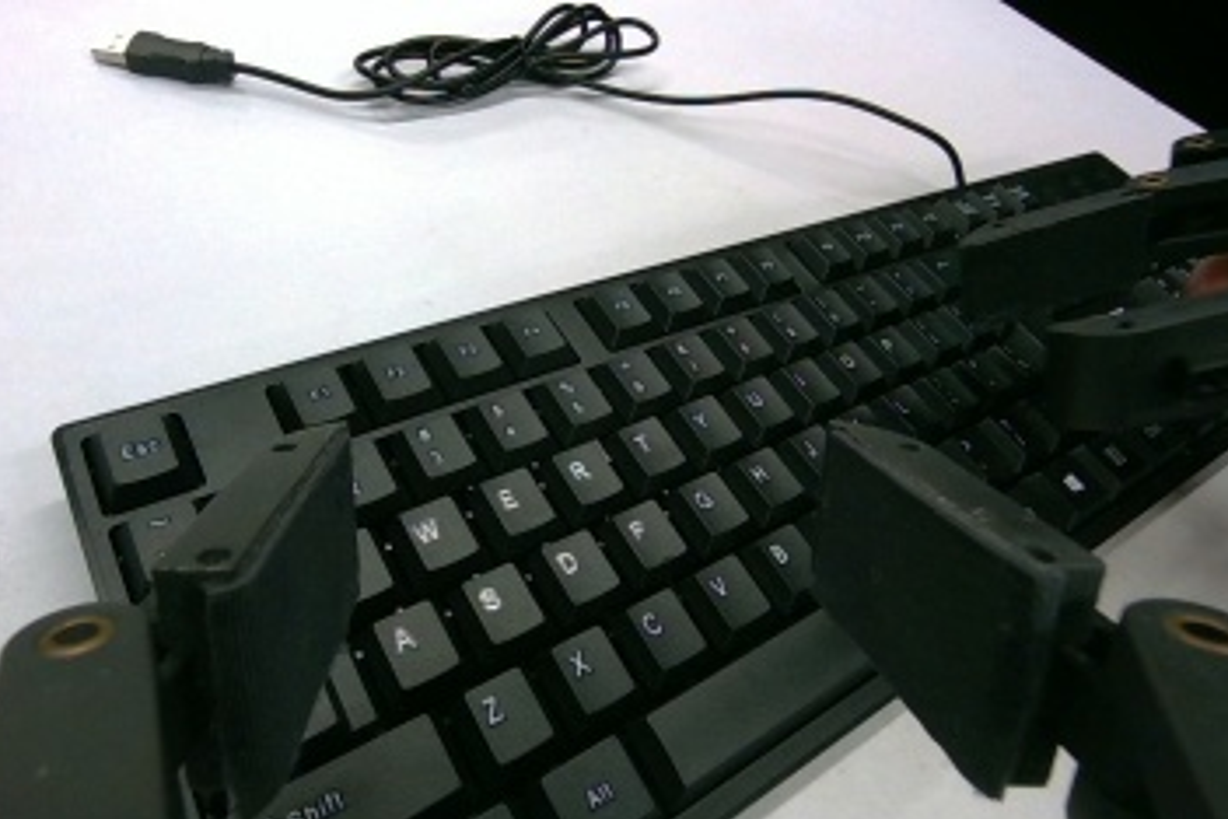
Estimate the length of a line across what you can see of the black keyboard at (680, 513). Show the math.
Real span ≈ 13.0 cm
Opposite edges: (618, 279), (756, 793)
Apparent span = √((756 - 618)² + (793 - 279)²) = 532 px
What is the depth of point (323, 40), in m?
0.298
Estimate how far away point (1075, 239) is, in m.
0.182
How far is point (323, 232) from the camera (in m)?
0.232
